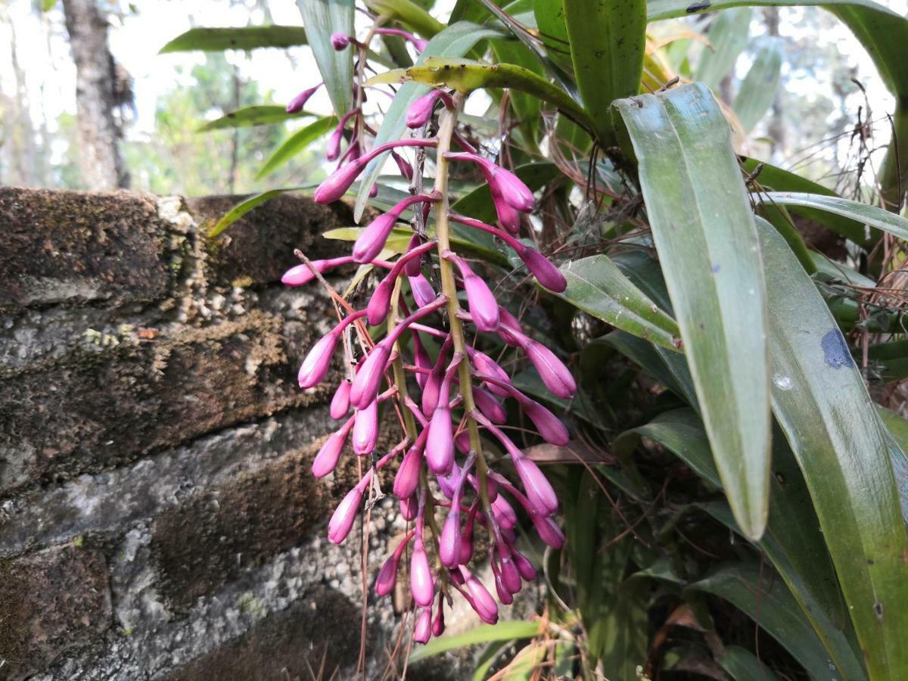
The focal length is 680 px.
So how far away from us is the flower stem at column 449, row 285 in this picture? (Unit: cm) Looks like 31.1 centimeters.
distance camera the weathered brick at column 268, row 236
(Unit: cm) Looks like 54.4 centimeters.
need distance the flower stem at column 449, row 285 to the hanging flower cluster at column 436, row 378
(Unit: cm) The distance is about 5.4 centimeters.
What distance separates the broad green leaf at column 709, row 280 from the pink flower bud at column 356, row 169? (Unit: cm) roughly 17.4 centimeters
Which has more distance from the camera: the hanging flower cluster at column 436, row 378 or the spot at column 233, row 303? The spot at column 233, row 303 is the more distant one.
Camera-to-broad green leaf at column 709, row 280 range? (Unit: cm) About 24.7 centimeters from the camera.
Range to the pink flower bud at column 356, row 169? (Unit: cm) Maybe 33.1 centimeters.
Distance of the spot at column 907, row 122 relative to the weathered brick at column 268, row 236? (Unit: cm) It comes to 48.4 centimeters.
